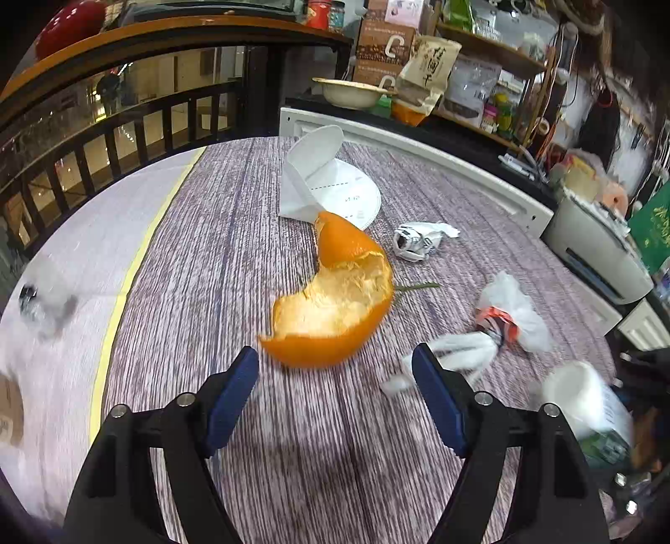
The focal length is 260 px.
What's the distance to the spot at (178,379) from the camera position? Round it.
Approximately 13 cm.
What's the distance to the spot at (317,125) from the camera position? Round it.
Approximately 61 cm.
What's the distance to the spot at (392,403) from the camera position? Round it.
Approximately 14 cm.
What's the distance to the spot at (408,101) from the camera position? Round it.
Approximately 51 cm.
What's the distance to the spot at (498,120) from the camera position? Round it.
Approximately 58 cm.
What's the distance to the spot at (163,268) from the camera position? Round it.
Approximately 18 cm.
